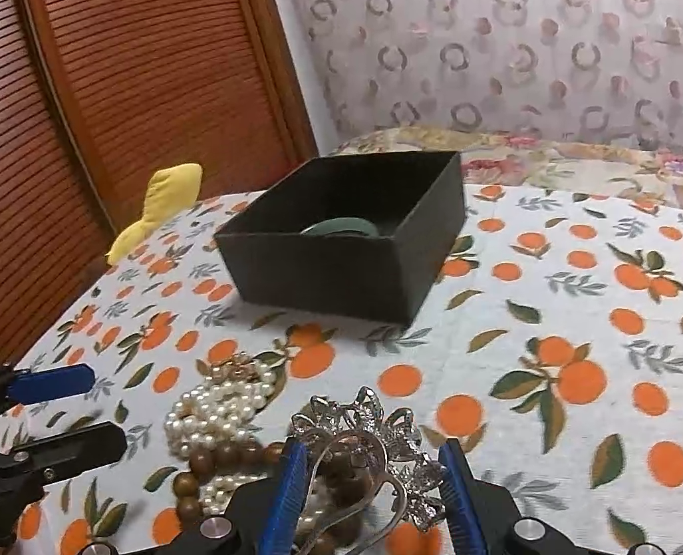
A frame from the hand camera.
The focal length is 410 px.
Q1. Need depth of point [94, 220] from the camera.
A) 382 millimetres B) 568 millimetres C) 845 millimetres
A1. C

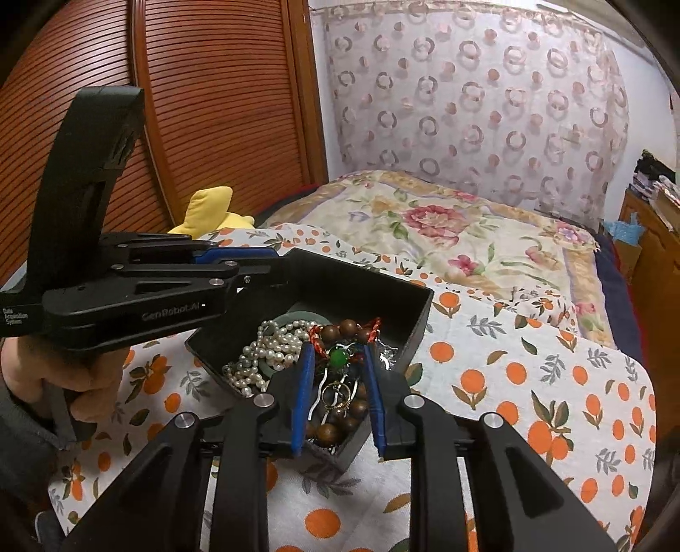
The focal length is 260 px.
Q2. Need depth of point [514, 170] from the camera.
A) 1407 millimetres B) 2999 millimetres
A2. A

